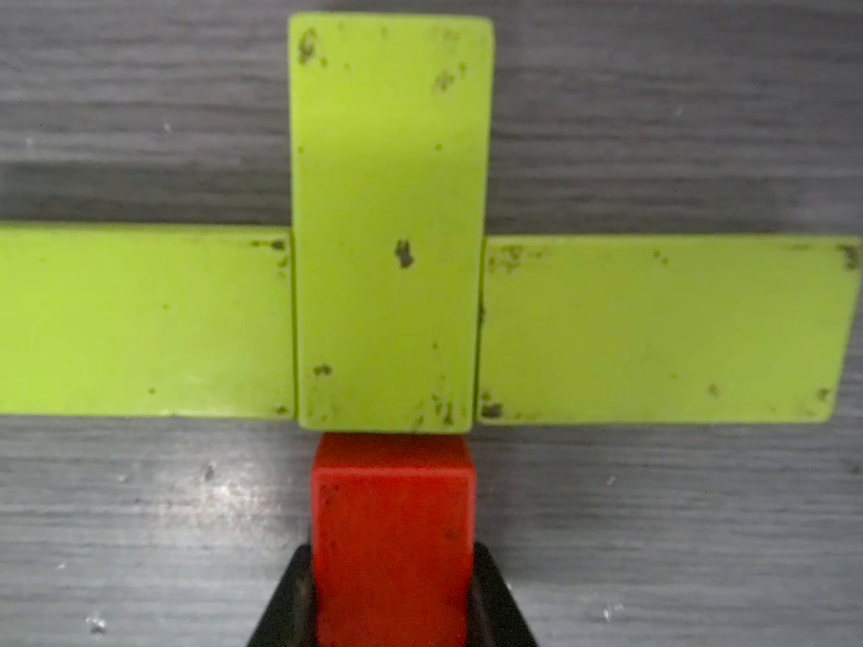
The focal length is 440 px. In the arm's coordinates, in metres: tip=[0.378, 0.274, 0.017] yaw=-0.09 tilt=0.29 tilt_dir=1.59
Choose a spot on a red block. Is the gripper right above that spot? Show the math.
Red block: at (393, 516)
Where the gripper would land: (399, 565)
Offset right in the image ≈ 0.000 m
Offset up in the image ≈ 0.021 m
Image right, in the arm's axes = (cos(yaw), sin(yaw)) = (cos(-0.09), sin(-0.09)) = (0.996, -0.090)
Image up, in the arm's axes = (-sin(yaw), cos(yaw)) = (0.090, 0.996)
Move = offset right · image right + offset up · image up = 0.000 · (0.996, -0.090) + 0.021 · (0.090, 0.996) = (0.002, 0.021) m
Goal = tip + move = (0.378, 0.274) + (0.002, 0.021) = (0.380, 0.295) m
Length of the move = √(0.002² + 0.021²) = 0.021 m
Lined up (within 0.02 m)? 0.021 ≥ 0.02, so no
